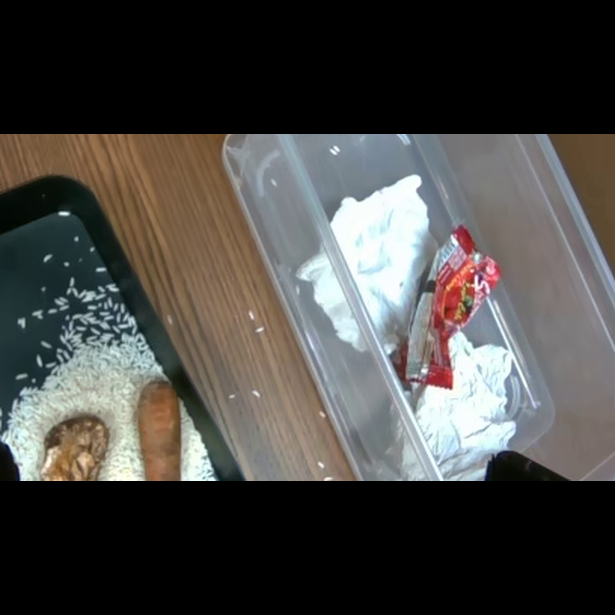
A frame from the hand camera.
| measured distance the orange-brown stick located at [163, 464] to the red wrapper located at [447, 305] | 23 centimetres |
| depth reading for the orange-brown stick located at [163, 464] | 29 centimetres |
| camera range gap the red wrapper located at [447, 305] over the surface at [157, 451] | 9 centimetres |
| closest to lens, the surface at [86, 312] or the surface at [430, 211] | the surface at [86, 312] |
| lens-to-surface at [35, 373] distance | 29 centimetres |
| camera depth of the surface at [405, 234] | 39 centimetres |
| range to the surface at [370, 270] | 36 centimetres |
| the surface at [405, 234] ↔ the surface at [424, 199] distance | 5 centimetres |
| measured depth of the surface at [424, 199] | 41 centimetres |
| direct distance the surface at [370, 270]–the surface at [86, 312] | 20 centimetres |
